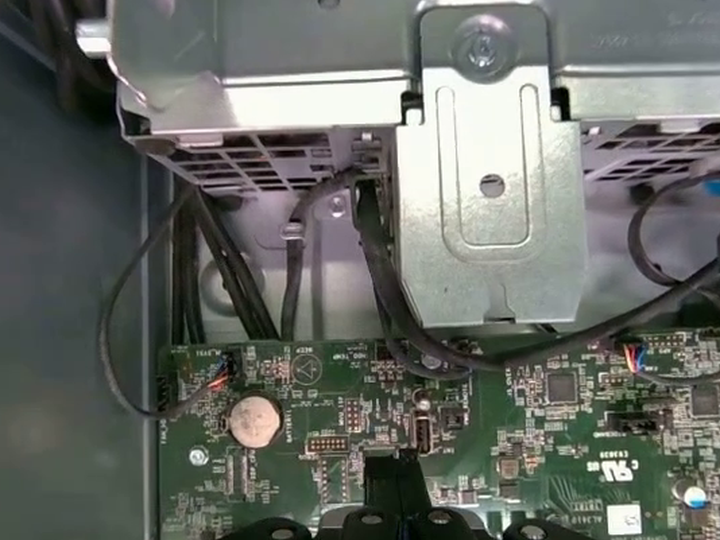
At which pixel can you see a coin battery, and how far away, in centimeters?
(255,419), 20.9 centimeters

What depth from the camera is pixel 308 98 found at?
0.141 meters

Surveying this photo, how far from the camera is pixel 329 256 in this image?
0.233m

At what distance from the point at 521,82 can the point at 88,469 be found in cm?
17.1

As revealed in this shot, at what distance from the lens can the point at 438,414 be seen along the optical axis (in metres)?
0.214

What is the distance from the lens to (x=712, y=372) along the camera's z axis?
0.706 ft

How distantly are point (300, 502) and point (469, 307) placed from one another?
0.125m

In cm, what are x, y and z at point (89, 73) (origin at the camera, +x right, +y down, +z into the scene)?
(-7.2, -5.3, 14.1)

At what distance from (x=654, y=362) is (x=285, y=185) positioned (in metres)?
0.166

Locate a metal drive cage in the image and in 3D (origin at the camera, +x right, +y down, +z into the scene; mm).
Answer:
[487,174], at (33, -25, 137)

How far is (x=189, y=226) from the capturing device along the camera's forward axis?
233 millimetres

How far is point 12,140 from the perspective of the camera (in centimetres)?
13.6

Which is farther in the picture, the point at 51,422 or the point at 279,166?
the point at 279,166

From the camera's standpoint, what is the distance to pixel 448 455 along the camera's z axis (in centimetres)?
21.4

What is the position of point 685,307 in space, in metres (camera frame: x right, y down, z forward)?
(0.139, 0.016, 0.226)

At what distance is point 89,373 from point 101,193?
0.059 m

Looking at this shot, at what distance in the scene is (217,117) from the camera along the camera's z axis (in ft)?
0.461

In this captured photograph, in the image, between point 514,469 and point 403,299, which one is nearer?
point 403,299

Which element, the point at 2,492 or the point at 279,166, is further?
the point at 279,166
